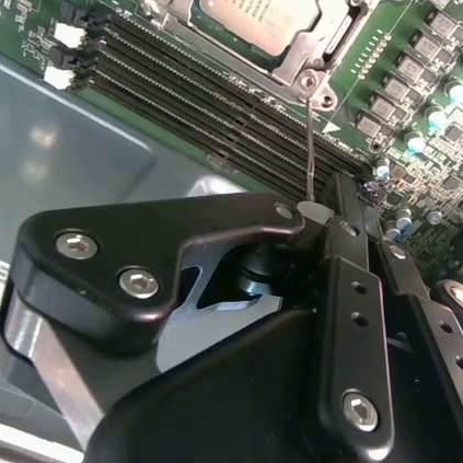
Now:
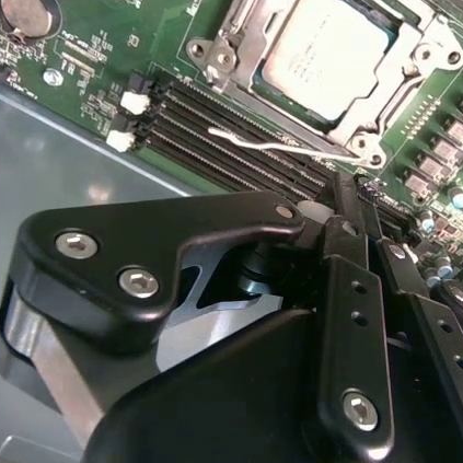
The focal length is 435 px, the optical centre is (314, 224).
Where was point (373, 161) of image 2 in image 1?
[325, 103]
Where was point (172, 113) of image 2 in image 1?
[113, 50]
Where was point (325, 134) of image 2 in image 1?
[270, 72]
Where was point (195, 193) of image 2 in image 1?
[143, 138]
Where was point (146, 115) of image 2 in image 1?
[82, 50]
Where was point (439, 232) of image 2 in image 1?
[397, 182]
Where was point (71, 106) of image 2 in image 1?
[12, 44]
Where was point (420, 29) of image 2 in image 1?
out of view
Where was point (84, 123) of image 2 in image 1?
[26, 62]
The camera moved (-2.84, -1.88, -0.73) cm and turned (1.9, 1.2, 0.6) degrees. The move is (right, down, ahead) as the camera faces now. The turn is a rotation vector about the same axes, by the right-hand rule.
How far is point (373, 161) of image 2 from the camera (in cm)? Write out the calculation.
In image 1: (325, 103)
Lens distortion: small
Without the rotation = (325, 103) rotated by (-1.9, -1.2, -0.6) degrees = (315, 118)
Parallax in x = 315 − 373 = -58 px
Pixels from centre = 315 − 314 = 1 px
Depth = (focal length × move right − pixels from centre × move ahead) / parallax = (435 × (-2.84) − 1 × (-0.73)) / (-58) = (-1235.4 − (-0.73)) / (-58) = -1234.67 / (-58) = 21.3 cm
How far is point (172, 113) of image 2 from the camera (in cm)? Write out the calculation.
In image 1: (113, 50)
Lens distortion: small
Without the rotation = (113, 50) rotated by (-1.9, -1.2, -0.6) degrees = (103, 67)
Parallax in x = 103 − 172 = -69 px
Pixels from centre = 103 − 314 = -211 px
Depth = (focal length × move right − pixels from centre × move ahead) / parallax = (435 × (-2.84) − (-211) × (-0.73)) / (-69) = (-1235.4 − 154.03) / (-69) = -1389.43 / (-69) = 20.1 cm
